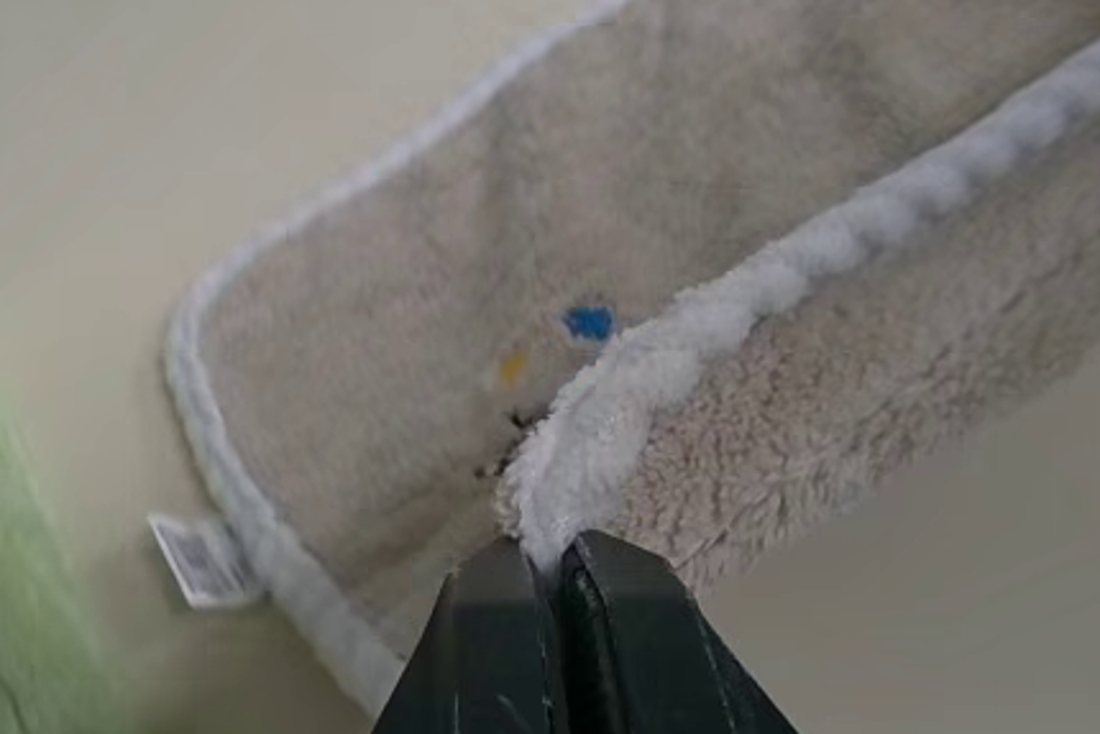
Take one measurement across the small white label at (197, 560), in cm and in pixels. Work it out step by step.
True span ~ 1.3 cm
Endpoints: (175, 571), (237, 541)
Span in the image = sqrt((237 - 175)**2 + (571 - 541)**2) = 69 px
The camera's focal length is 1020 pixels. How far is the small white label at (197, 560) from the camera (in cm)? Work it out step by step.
Distance from the camera = focal length * true span / span in the image = 1020 * 1.3 / 69 = 19.2 cm
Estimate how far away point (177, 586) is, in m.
0.200
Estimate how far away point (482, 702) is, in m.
0.069
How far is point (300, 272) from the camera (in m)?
0.237
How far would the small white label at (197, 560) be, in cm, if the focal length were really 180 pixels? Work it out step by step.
Distance from the camera = focal length * true span / span in the image = 180 * 1.3 / 69 = 3.4 cm
